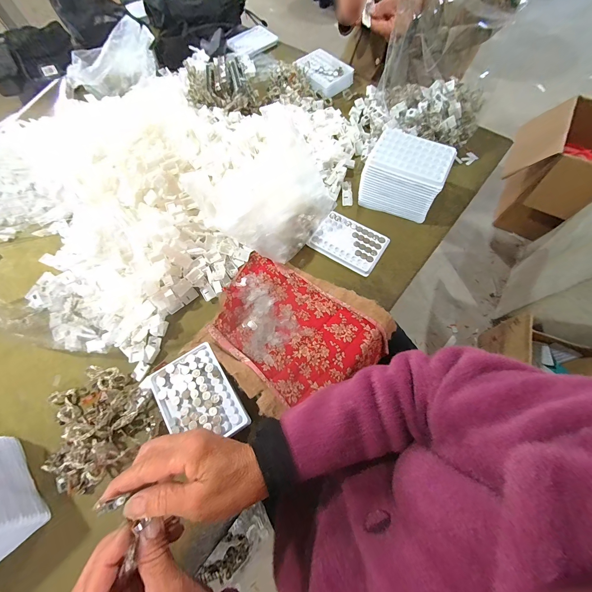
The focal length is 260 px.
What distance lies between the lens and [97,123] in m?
0.533

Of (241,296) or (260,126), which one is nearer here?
(241,296)

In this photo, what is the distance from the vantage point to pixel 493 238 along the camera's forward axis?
1.365 meters

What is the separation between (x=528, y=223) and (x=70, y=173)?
1.776 m

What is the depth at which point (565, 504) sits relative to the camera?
0.434 feet

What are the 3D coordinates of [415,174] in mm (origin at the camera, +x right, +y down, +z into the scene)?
(191, -196, 422)

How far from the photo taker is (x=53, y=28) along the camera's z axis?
73.6cm

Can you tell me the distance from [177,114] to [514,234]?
1587mm

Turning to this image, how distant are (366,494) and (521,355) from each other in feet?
2.799

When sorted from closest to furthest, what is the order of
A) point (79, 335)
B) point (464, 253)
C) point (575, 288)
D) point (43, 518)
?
point (43, 518), point (79, 335), point (575, 288), point (464, 253)

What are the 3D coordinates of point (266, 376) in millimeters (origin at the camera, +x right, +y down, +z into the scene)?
(-43, 118, 385)

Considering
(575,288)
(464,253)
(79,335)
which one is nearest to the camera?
(79,335)

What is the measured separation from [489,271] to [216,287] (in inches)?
55.01

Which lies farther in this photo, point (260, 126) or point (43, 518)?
point (260, 126)

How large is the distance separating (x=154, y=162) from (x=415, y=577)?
607 mm

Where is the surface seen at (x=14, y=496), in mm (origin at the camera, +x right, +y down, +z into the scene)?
(-354, 252, 330)

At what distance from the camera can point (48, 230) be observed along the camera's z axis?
0.524 m

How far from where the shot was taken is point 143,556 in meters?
0.226

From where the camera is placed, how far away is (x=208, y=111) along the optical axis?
1.957ft

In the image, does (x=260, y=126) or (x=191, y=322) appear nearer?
(x=191, y=322)

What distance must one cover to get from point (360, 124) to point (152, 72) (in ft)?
1.805

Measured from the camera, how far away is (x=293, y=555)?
1.431 feet

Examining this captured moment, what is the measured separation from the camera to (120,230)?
0.439m
